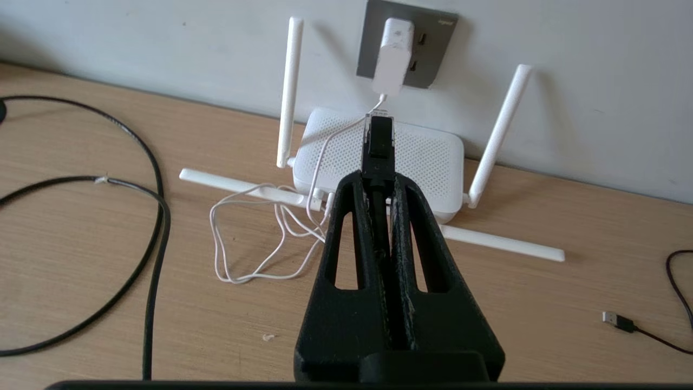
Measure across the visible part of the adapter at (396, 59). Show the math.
True size ≈ 2.8 cm
Edge pixels: (378, 55), (409, 62)
Size in the image = √((409 - 378)² + (62 - 55)²) = 32 px
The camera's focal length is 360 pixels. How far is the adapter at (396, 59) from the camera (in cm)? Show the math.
Depth = focal length × true size / size in the image = 360 × 2.8 / 32 = 31.5 cm
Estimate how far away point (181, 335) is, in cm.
33.1
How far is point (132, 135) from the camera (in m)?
0.430
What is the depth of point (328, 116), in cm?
42.4
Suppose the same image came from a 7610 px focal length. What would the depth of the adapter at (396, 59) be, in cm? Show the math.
Depth = focal length × true size / size in the image = 7610 × 2.8 / 32 = 665.9 cm
